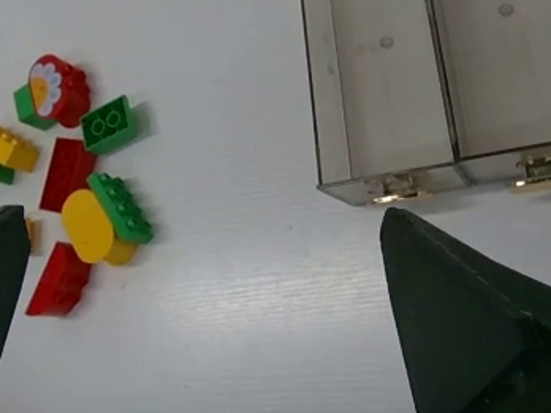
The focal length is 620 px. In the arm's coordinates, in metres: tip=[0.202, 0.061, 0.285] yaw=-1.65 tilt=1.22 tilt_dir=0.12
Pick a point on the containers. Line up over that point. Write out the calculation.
Containers: at (314, 24)
Where the gripper would land: (439, 291)
Gap right in the picture ≈ -0.058 m
Gap up in the picture ≈ 0.178 m
Picture right, in the arm's axes = (cos(yaw), sin(yaw)) = (cos(-1.65), sin(-1.65)) = (-0.079, -0.997)
Picture up, in the arm's axes = (-sin(yaw), cos(yaw)) = (0.997, -0.079)
Move = gap right × picture right + gap up × picture up = -0.058 × (-0.079, -0.997) + 0.178 × (0.997, -0.079) = (0.182, 0.044) m
Goal = tip + move = (0.202, 0.061) + (0.182, 0.044) = (0.384, 0.105) m
Distance to move = √(0.182² + 0.044²) = 0.187 m
Already lined up (within 0.02 m)? 0.187 ≥ 0.02, so no
